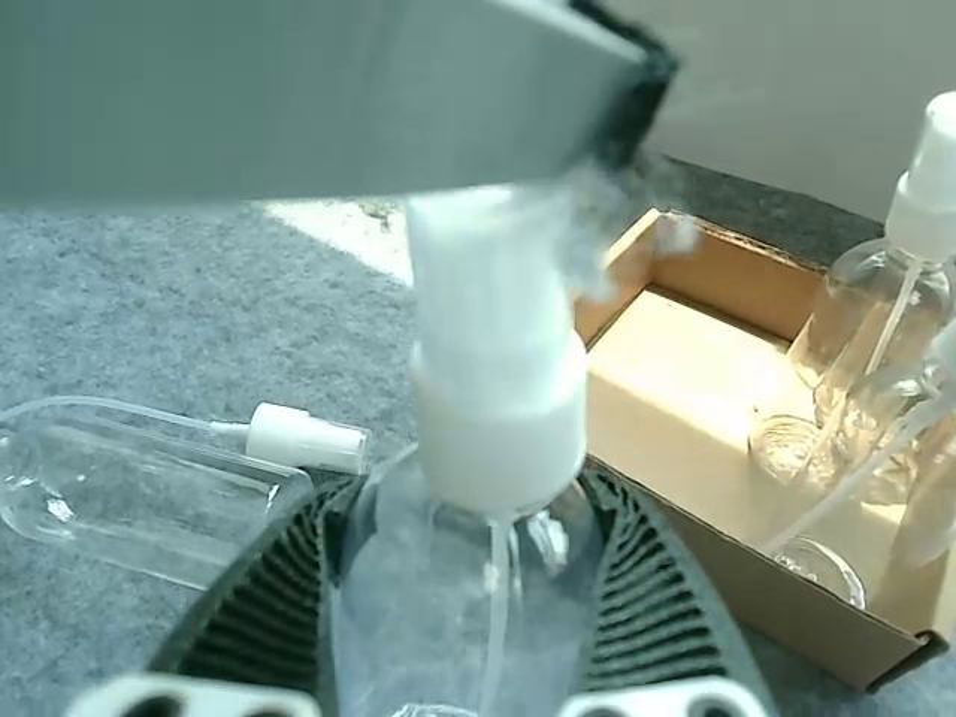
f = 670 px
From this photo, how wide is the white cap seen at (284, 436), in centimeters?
1.8
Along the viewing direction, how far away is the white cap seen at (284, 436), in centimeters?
23.9
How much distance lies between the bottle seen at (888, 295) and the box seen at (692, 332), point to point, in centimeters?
11.4
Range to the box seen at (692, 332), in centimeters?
32.0
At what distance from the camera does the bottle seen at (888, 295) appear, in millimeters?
209
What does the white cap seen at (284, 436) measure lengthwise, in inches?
1.6
